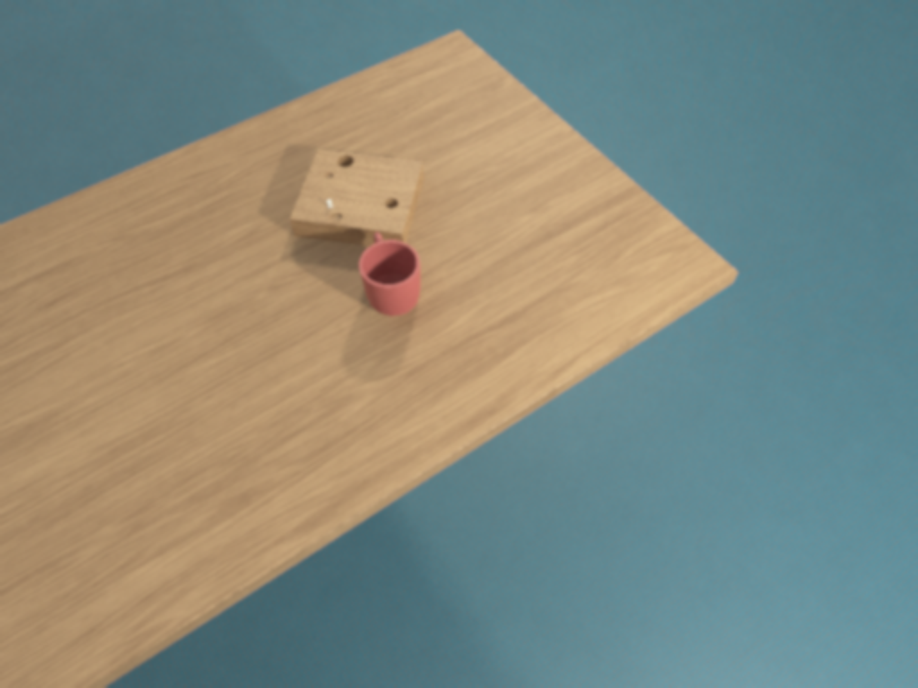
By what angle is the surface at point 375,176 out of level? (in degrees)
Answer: Approx. 0 degrees.
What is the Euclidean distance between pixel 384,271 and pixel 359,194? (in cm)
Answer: Approx. 15 centimeters.
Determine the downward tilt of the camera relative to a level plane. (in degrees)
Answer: Approx. 57 degrees.
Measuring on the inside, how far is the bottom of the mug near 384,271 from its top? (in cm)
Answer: Approx. 7 centimeters.
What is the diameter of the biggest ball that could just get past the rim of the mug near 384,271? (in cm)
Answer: Approx. 8 centimeters.
